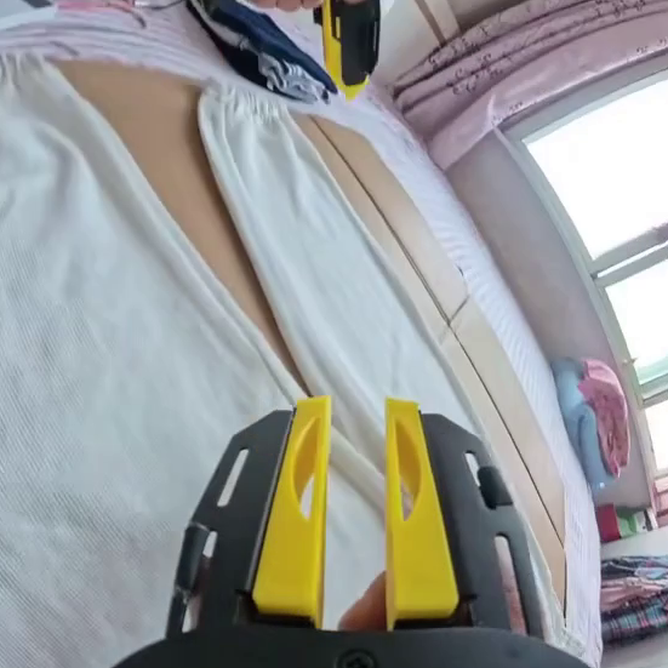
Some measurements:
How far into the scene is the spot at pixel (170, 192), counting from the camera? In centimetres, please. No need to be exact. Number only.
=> 30
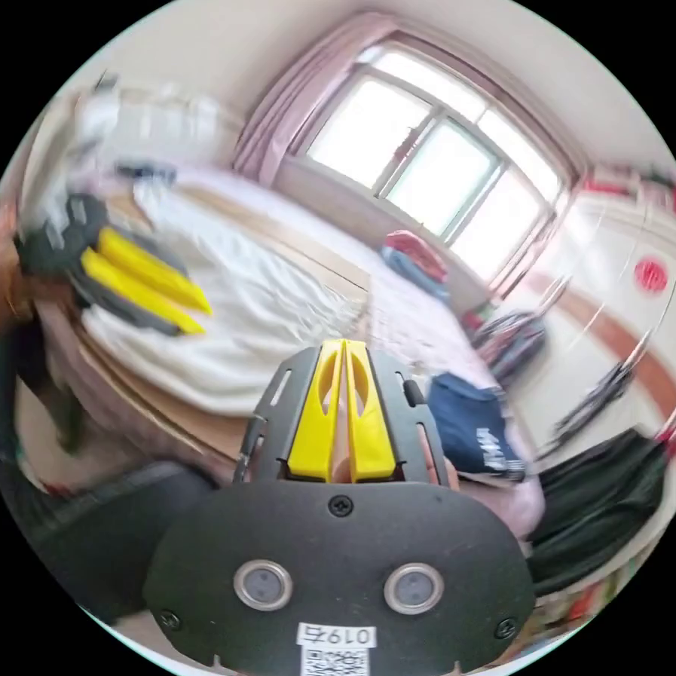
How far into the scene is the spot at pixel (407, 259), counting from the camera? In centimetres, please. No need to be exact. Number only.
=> 183
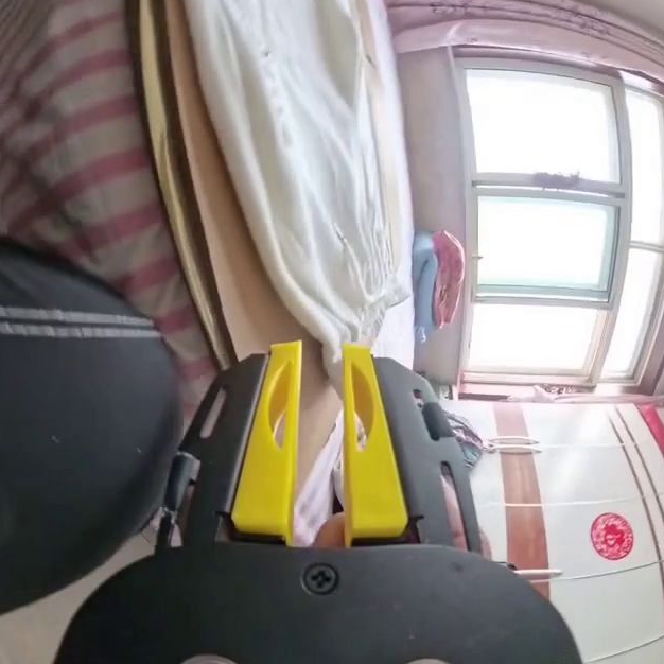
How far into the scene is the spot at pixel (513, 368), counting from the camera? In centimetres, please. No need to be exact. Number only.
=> 306
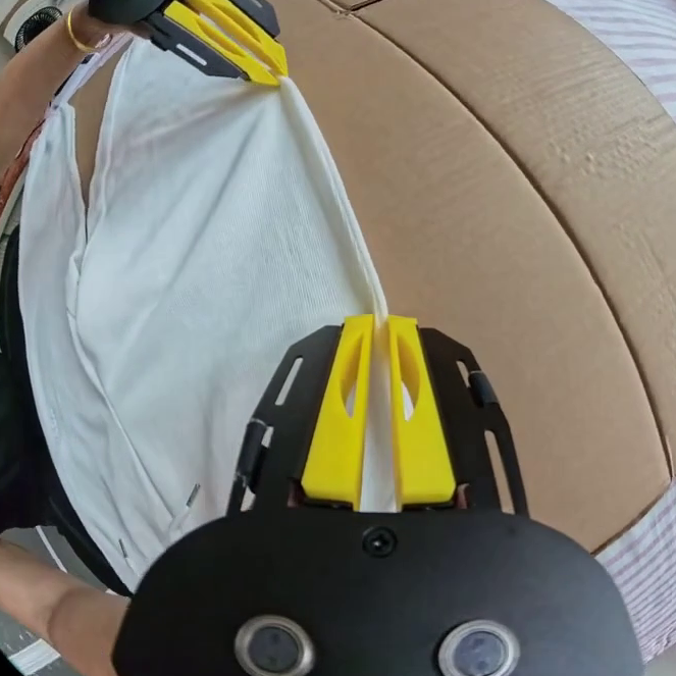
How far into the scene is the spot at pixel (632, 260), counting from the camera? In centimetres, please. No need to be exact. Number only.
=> 12
